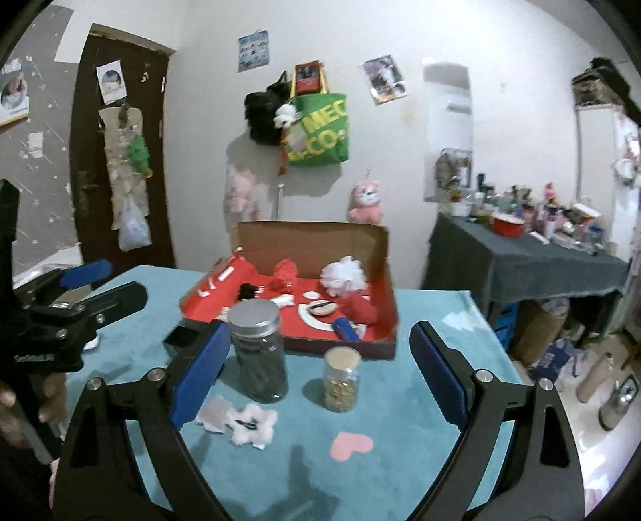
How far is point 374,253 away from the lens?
547 mm

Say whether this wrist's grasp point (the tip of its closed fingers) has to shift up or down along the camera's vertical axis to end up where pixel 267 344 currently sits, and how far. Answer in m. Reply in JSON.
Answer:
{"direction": "down", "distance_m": 0.053}

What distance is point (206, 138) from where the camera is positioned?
1.369 meters

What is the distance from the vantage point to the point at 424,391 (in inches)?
10.73

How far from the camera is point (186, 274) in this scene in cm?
62.3

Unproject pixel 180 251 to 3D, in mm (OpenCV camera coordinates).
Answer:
(-1067, -34, 1709)

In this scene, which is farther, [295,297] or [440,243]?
[440,243]

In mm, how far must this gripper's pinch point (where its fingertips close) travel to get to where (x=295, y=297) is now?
390

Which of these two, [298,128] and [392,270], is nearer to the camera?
[298,128]

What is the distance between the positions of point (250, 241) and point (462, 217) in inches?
43.90

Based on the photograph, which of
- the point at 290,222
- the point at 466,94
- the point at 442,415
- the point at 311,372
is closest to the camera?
the point at 442,415

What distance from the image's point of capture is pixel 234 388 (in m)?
0.286

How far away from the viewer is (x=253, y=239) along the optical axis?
58.5cm

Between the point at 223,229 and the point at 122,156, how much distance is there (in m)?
0.855

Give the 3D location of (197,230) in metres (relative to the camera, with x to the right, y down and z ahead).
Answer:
(-0.863, -0.183, 1.614)

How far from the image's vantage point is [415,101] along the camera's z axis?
109.5 cm

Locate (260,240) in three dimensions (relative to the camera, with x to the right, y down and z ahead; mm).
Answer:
(-139, -36, 583)

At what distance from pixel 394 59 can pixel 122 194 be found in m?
1.749

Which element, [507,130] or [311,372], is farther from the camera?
[507,130]

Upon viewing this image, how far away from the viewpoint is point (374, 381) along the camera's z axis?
0.300m

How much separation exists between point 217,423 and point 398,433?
206 mm

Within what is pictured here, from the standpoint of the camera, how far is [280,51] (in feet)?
3.596

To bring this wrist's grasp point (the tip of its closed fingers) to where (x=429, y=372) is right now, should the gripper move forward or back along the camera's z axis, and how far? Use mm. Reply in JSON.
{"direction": "back", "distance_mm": 43}

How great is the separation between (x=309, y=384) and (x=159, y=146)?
1.826 meters

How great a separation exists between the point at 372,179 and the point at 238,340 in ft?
4.082

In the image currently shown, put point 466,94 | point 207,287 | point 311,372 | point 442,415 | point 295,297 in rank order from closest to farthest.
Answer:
1. point 442,415
2. point 311,372
3. point 207,287
4. point 295,297
5. point 466,94

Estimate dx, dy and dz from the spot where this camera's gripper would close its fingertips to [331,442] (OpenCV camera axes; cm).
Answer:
(1.4, 16.7, 8.5)
